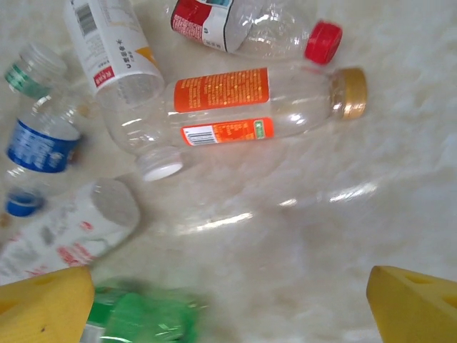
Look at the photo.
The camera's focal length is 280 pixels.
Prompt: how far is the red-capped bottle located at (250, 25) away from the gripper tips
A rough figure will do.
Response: My estimate: 22 cm.

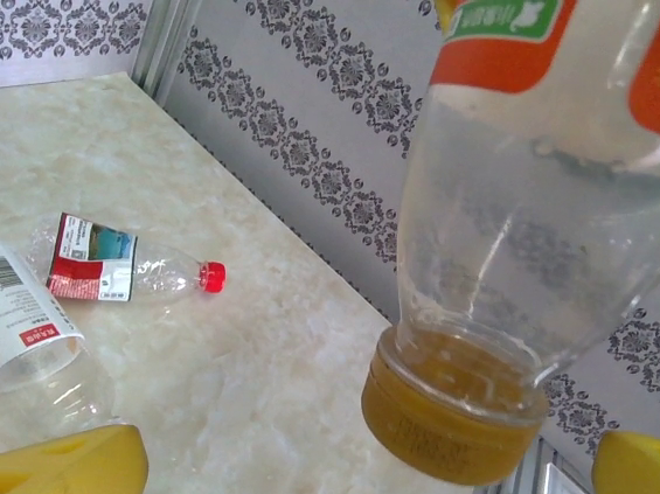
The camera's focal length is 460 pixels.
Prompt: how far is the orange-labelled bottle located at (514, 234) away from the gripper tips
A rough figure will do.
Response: My estimate: 5 cm.

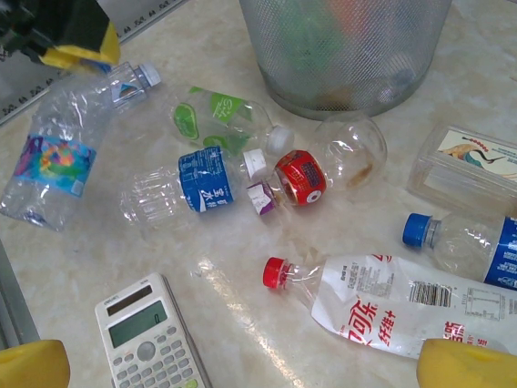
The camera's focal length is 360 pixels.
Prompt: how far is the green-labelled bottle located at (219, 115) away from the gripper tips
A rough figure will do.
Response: My estimate: 34 cm.

